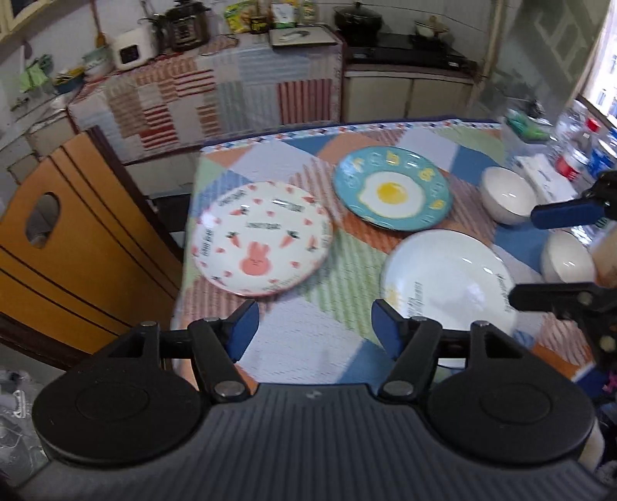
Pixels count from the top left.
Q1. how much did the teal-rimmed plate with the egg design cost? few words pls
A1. Can't tell from the photo

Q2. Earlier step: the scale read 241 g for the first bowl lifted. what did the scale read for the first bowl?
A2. The scale read 241 g for the first bowl.

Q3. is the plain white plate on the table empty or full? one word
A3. Empty

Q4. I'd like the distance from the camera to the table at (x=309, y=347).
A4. About 331 mm

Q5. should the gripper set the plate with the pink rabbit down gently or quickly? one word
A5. Gently

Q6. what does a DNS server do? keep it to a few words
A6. Translates domain names to IP addresses

